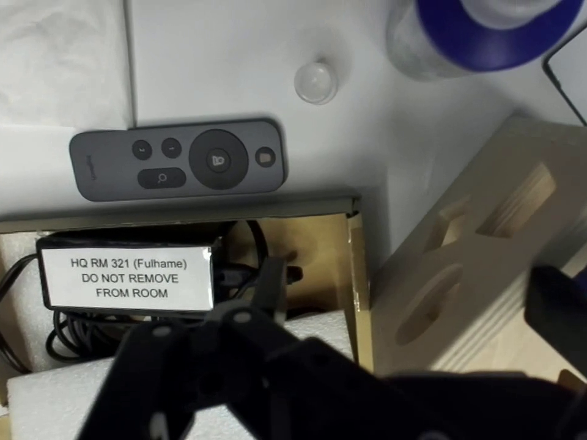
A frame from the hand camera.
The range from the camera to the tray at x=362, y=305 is 27 cm.
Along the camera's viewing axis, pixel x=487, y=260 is 18 cm out.
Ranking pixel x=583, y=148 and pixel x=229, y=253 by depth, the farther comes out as pixel x=229, y=253.
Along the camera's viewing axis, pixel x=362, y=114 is 28 cm out.
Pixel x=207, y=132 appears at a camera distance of 29 cm.
